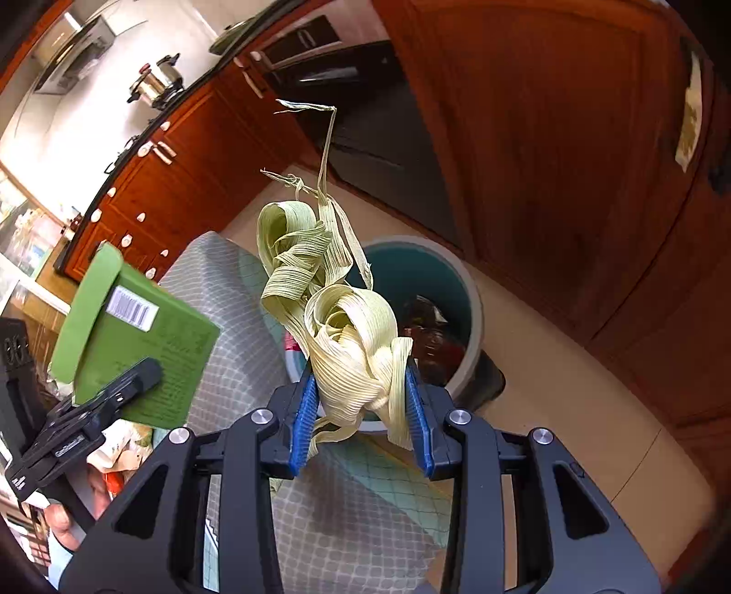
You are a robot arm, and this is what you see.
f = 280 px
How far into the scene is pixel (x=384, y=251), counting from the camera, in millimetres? Approx. 361 millimetres.
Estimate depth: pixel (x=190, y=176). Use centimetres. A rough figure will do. Approx. 108 centimetres.
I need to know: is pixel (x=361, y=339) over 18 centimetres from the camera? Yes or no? No.
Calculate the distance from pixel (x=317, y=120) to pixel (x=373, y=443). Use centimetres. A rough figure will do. Approx. 78 centimetres.
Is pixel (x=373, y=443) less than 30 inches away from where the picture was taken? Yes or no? Yes.
